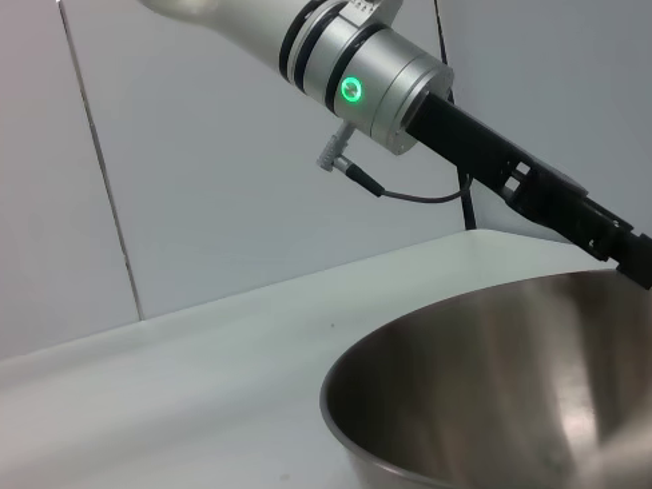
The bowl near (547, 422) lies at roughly 404 mm from the camera.
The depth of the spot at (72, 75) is 819 mm.
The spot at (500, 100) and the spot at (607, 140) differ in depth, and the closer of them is the spot at (607, 140).
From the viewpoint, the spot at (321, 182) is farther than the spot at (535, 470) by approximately 540 mm.
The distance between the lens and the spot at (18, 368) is 789 mm.
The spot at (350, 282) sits 873 mm from the camera.
